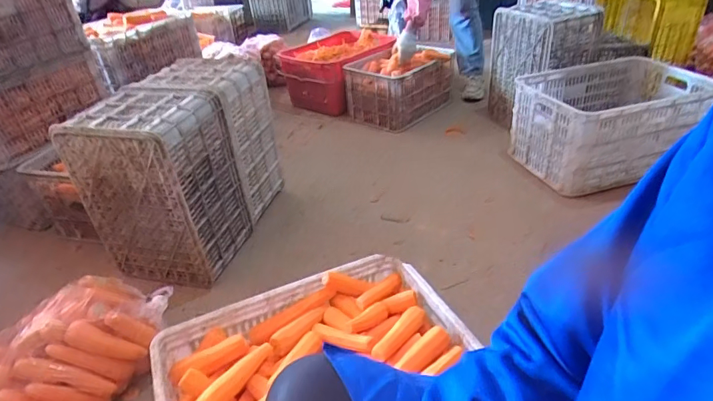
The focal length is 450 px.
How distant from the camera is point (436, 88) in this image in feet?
8.061

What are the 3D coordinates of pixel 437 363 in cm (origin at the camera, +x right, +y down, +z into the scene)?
(13.9, 28.0, 76.9)

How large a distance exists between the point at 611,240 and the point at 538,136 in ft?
4.924

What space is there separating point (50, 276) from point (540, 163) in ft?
6.222

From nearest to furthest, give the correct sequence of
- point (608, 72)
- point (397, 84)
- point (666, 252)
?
point (666, 252)
point (608, 72)
point (397, 84)

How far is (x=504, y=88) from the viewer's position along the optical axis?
2051 mm

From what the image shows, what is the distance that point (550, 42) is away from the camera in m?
1.732

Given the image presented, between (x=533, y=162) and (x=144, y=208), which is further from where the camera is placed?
(x=533, y=162)

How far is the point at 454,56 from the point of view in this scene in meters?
2.494

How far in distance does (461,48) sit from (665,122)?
3.890 feet

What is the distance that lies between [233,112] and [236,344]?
0.850 meters

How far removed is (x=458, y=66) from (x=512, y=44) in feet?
2.203

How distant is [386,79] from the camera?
2.244 m

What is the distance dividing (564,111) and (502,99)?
0.651 metres

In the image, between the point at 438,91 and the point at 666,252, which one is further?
the point at 438,91

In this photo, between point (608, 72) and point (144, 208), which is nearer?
point (144, 208)

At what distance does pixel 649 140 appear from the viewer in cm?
158.8

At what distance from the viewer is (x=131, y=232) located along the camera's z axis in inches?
51.35

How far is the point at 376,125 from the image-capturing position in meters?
2.269

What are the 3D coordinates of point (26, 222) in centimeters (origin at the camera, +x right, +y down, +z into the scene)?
(-139.0, 9.4, 188.4)

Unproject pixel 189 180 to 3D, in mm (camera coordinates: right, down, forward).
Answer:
(-456, -54, 1222)

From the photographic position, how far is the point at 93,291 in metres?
1.020

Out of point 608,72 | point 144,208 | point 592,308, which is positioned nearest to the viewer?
point 592,308
